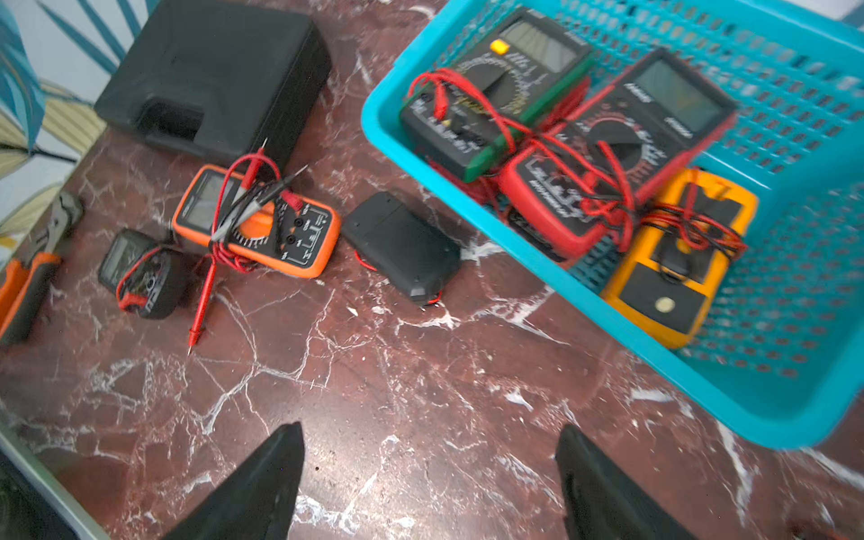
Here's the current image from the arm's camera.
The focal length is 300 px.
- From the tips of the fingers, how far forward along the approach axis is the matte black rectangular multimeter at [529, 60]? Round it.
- 9 in in the pointing direction.
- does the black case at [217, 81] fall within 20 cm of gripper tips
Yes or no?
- no
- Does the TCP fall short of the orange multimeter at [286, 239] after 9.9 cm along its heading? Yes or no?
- yes
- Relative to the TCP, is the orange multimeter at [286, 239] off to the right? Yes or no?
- no
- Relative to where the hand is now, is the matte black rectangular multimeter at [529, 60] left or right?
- My answer: right.
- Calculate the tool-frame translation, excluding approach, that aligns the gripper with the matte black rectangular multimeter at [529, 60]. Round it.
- Move 3 in to the right and 5 in up.
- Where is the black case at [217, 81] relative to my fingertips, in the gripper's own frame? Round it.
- The hand-frame displacement from the fingertips to the black case at [217, 81] is 9 in to the left, 4 in up and 13 in forward.
